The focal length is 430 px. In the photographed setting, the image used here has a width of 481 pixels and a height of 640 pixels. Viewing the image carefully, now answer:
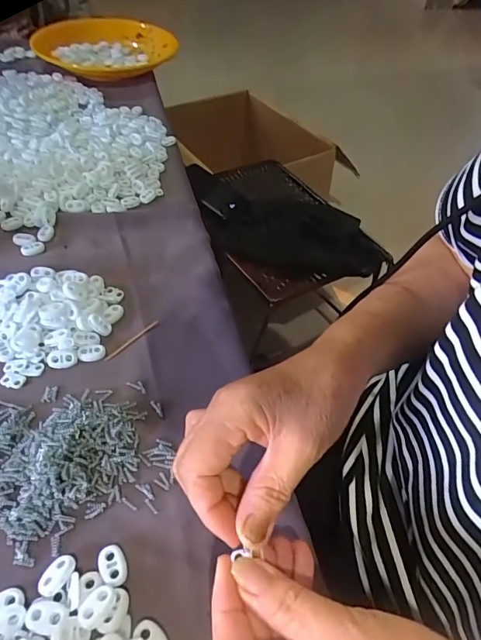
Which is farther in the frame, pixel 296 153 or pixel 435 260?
pixel 296 153

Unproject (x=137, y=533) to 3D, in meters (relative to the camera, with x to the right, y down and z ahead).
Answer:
(-0.065, 0.135, 0.275)

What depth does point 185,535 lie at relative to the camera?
275mm

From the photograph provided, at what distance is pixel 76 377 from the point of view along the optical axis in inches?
13.62

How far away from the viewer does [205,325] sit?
391mm

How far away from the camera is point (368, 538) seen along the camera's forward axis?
36.5 cm

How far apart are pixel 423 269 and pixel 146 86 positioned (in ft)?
1.832

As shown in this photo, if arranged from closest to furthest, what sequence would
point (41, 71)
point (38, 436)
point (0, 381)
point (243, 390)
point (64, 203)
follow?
point (243, 390) → point (38, 436) → point (0, 381) → point (64, 203) → point (41, 71)

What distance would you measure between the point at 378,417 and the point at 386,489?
0.067m

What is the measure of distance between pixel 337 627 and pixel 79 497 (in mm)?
173

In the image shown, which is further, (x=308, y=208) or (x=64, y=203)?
(x=308, y=208)

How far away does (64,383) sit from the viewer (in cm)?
34.1

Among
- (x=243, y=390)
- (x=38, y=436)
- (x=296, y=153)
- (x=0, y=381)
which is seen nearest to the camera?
(x=243, y=390)

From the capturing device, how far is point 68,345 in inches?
13.98

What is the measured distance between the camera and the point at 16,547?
0.262 meters

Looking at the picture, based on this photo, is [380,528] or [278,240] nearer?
[380,528]

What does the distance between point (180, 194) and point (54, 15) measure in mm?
823

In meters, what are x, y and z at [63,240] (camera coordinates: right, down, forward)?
(-0.186, -0.083, 0.455)

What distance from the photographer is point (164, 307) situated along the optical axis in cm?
40.0

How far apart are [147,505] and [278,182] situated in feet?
2.349

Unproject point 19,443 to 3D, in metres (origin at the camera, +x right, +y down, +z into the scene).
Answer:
(-0.153, 0.086, 0.301)

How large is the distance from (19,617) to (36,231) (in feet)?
1.138

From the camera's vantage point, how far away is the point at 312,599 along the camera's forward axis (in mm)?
207
